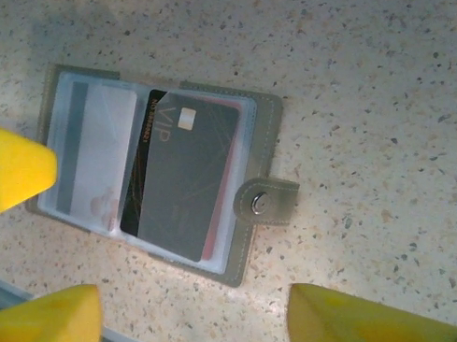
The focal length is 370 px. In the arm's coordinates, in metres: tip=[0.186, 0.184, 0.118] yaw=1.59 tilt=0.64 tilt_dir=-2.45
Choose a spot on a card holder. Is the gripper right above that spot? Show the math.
Card holder: pixel (257, 139)
Where the gripper would land: (279, 237)
Offset right in the picture ≈ -0.009 m
Offset up in the picture ≈ 0.050 m
Picture right, in the arm's axes = (cos(yaw), sin(yaw)) = (cos(1.59), sin(1.59)) = (-0.019, 1.000)
Picture up, in the arm's axes = (-sin(yaw), cos(yaw)) = (-1.000, -0.019)
Move = offset right × picture right + offset up × picture up = -0.009 × (-0.019, 1.000) + 0.050 × (-1.000, -0.019) = (-0.050, -0.010) m
New position = tip + move = (0.186, 0.184) + (-0.050, -0.010) = (0.136, 0.174) m
Distance to move = √((-0.050)² + (-0.010)²) = 0.051 m
Lined up (within 0.02 m)? 0.051 ≥ 0.02, so no
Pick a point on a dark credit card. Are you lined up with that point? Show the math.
Dark credit card: pixel (192, 174)
Where the gripper would land: (279, 237)
Offset right in the picture ≈ -0.044 m
Offset up in the picture ≈ 0.033 m
Picture right, in the arm's axes = (cos(yaw), sin(yaw)) = (cos(1.59), sin(1.59)) = (-0.019, 1.000)
Picture up, in the arm's axes = (-sin(yaw), cos(yaw)) = (-1.000, -0.019)
Move = offset right × picture right + offset up × picture up = -0.044 × (-0.019, 1.000) + 0.033 × (-1.000, -0.019) = (-0.032, -0.045) m
New position = tip + move = (0.186, 0.184) + (-0.032, -0.045) = (0.154, 0.139) m
Distance to move = √((-0.032)² + (-0.045)²) = 0.055 m
Lined up (within 0.02 m)? 0.055 ≥ 0.02, so no
